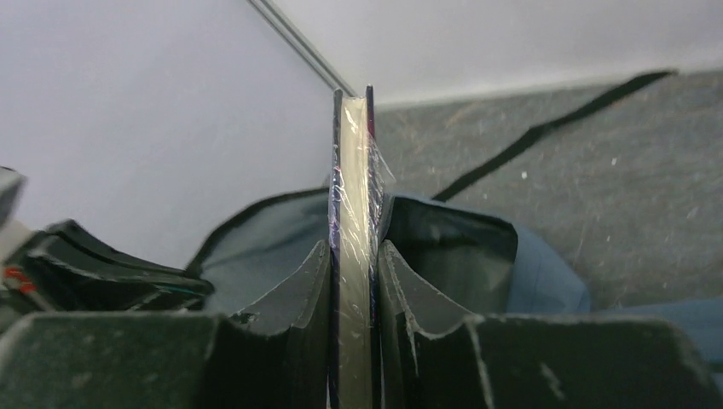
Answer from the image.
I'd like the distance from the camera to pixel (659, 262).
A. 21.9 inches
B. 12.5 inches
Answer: B
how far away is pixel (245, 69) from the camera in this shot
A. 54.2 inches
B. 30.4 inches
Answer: B
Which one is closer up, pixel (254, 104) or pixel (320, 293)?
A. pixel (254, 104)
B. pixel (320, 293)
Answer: B
